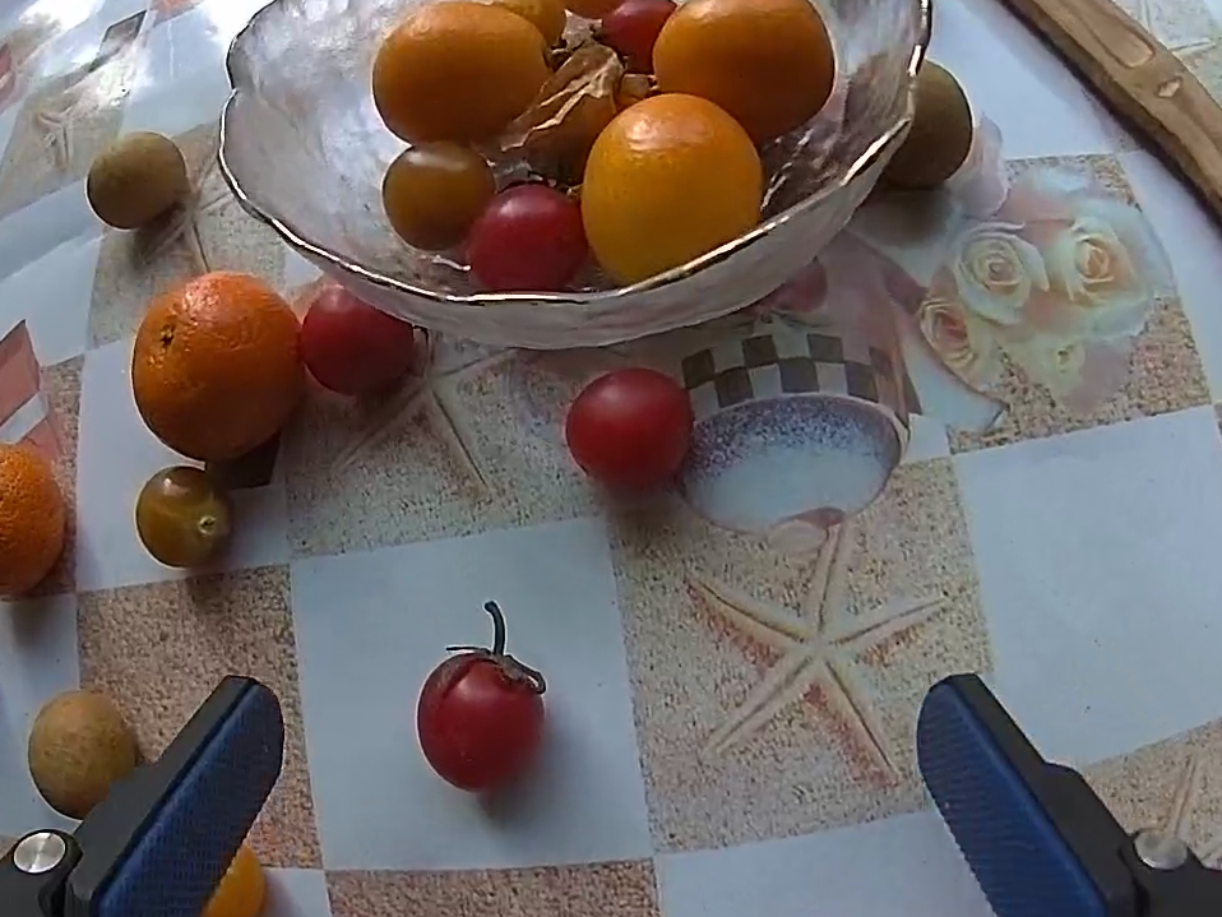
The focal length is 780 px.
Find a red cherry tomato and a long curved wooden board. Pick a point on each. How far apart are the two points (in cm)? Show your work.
Red cherry tomato: at (628, 425), depth ≈ 13.0 cm
Long curved wooden board: at (1060, 4), depth ≈ 14.6 cm
Gap in the image plane ≈ 15.5 cm
Depth gap = 14.6 - 13.0 = 1.6 cm
Distance = √(gap in the image plane² + depth gap²) = √(15.5² + 1.6²) = 15.6 cm
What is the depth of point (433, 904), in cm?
13.1
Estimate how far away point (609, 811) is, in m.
0.131
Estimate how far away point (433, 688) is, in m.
0.125
